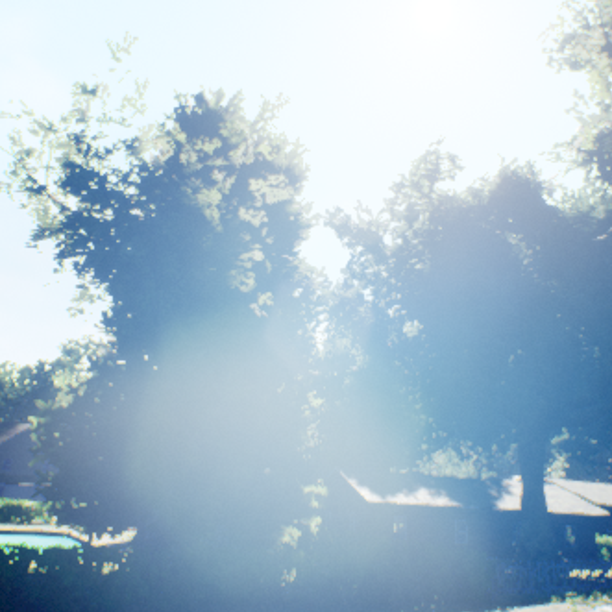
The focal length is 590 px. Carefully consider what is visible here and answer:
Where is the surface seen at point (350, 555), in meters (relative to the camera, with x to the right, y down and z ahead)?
(1.78, 9.29, 23.19)

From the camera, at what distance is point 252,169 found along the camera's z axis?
31.1m

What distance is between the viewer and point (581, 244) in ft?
112

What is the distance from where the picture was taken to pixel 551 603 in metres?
12.4

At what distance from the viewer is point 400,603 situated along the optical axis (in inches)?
935

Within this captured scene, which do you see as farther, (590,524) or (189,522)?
(590,524)

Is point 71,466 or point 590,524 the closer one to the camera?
point 71,466

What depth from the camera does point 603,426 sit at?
1715 inches

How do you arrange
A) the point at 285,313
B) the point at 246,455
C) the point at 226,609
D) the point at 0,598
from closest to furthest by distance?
the point at 0,598 < the point at 226,609 < the point at 246,455 < the point at 285,313

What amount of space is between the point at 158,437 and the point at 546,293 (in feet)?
78.0

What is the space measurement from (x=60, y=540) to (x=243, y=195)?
33601 millimetres

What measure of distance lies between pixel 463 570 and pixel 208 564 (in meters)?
10.9

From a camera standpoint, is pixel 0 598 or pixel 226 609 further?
pixel 226 609

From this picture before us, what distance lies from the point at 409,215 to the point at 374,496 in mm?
20083

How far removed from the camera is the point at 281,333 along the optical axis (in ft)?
97.6

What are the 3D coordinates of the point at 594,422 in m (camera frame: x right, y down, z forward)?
(21.51, 8.45, 43.43)

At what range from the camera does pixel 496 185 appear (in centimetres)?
3671

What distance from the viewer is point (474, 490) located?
47.6m

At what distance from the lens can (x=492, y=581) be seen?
25992 millimetres

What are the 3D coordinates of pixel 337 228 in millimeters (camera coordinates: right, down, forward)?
(2557, -6194, 45219)

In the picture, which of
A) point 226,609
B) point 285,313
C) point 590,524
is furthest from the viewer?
point 590,524

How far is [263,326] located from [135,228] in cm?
943

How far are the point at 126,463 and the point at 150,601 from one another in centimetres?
693
